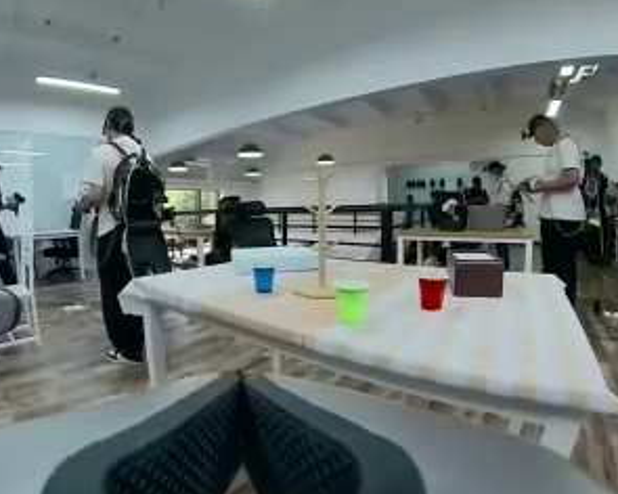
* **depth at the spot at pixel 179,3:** 3.38m
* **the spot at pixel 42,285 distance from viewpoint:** 3.97m
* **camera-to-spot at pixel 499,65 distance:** 2.67m
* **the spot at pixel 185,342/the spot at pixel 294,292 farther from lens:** the spot at pixel 185,342
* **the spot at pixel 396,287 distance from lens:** 1.01m
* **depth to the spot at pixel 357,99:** 3.56m
